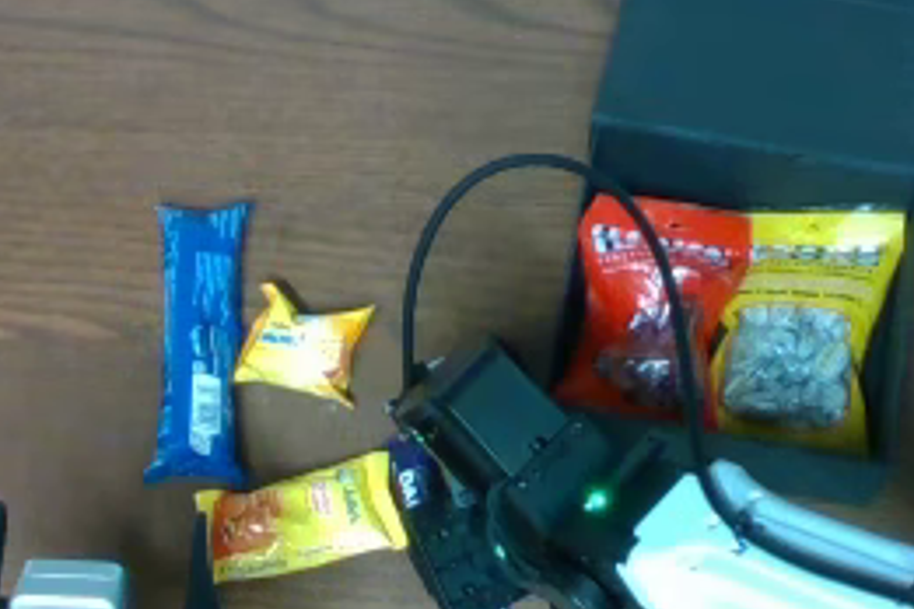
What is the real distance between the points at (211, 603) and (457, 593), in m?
0.134
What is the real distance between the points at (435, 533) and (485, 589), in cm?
3.8
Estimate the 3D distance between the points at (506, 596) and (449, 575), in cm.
3.2
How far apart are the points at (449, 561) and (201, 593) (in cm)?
13.4
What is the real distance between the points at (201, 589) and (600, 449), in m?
0.191
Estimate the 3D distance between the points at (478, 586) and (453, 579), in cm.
1.4
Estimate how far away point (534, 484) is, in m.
0.691
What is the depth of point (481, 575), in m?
0.805
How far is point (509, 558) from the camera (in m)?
0.758
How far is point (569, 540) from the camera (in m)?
0.649
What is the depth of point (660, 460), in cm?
65.4
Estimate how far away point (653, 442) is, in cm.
66.7
